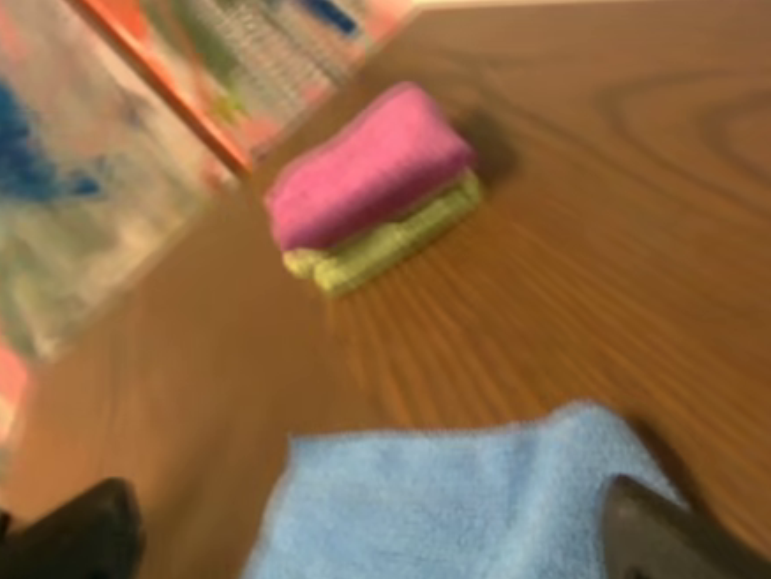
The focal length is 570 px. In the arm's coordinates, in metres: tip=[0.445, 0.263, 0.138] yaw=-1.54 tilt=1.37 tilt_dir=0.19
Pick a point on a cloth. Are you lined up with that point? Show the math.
Cloth: pixel (471, 528)
Going straight down, the gripper lands: below the image
Gap right in the image ≈ -0.048 m
Gap up in the image ≈ 0.081 m
Image right, in the arm's axes = (cos(yaw), sin(yaw)) = (cos(-1.54), sin(-1.54)) = (0.031, -1.000)
Image up, in the arm's axes = (-sin(yaw), cos(yaw)) = (1.000, 0.031)
Move = gap right · image right + gap up · image up = -0.048 · (0.031, -1.000) + 0.081 · (1.000, 0.031) = (0.080, 0.051) m
Goal = tip + move = (0.445, 0.263) + (0.080, 0.051) = (0.525, 0.314) m
Distance to move = √(0.080² + 0.051²) = 0.095 m
Lined up (within 0.02 m)? 0.095 ≥ 0.02, so no
